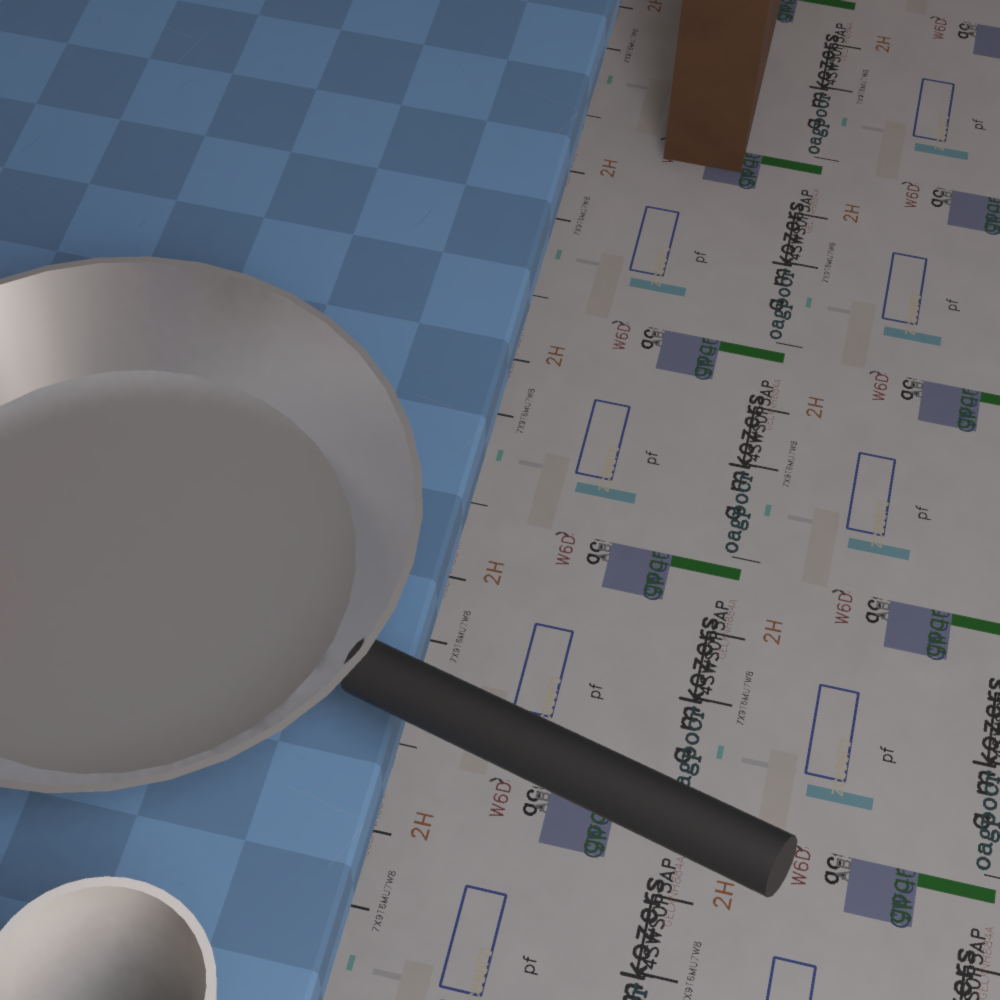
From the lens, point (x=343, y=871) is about 71 centimeters away.
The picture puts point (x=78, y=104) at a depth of 92 centimeters.
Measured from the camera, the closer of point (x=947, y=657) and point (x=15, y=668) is point (x=15, y=668).
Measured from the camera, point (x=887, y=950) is 158 centimeters away.
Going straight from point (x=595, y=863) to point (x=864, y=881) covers 22 centimeters.
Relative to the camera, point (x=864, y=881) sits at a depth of 161 centimeters.
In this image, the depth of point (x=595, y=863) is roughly 162 centimeters.
